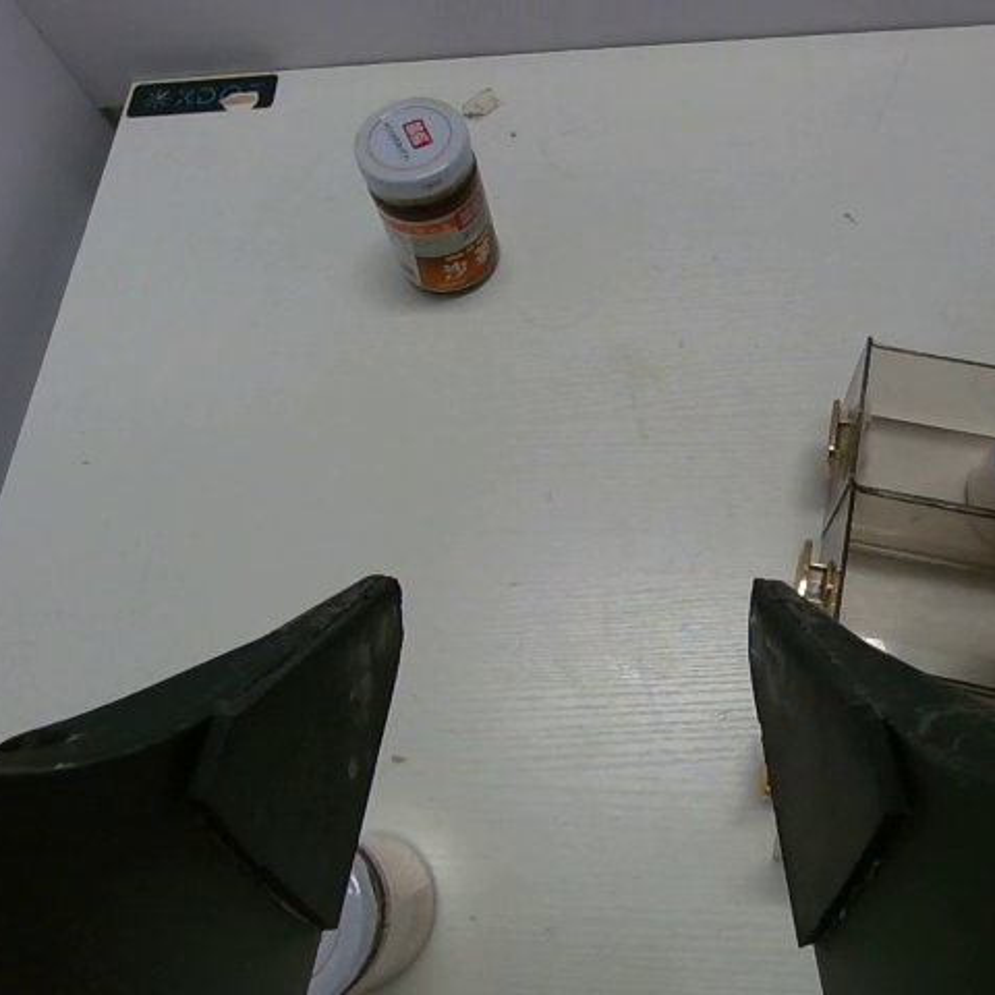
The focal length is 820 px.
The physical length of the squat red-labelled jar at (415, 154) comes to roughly 10.4 cm.
